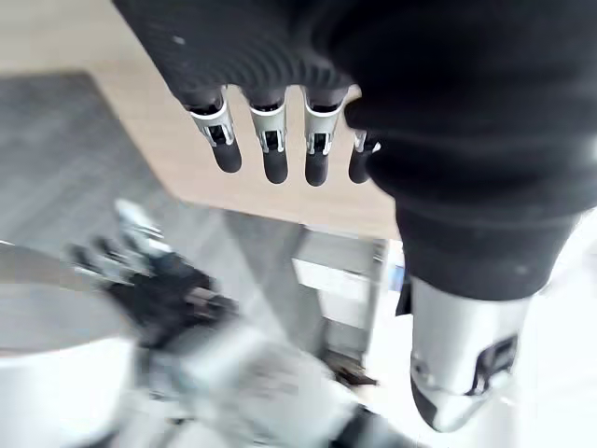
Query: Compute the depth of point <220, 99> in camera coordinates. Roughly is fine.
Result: 11 cm
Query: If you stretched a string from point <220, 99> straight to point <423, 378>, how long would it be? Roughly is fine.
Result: 13 cm
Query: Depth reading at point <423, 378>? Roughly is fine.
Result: 9 cm
